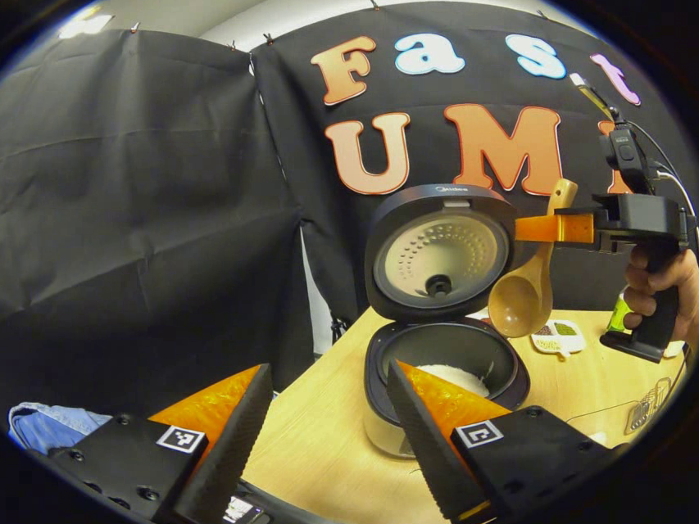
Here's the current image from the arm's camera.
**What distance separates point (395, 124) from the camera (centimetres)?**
76.5

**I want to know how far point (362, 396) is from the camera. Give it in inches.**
17.9

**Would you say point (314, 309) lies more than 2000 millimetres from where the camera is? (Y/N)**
N

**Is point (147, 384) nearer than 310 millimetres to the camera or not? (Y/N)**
N

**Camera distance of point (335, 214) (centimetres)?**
111.8

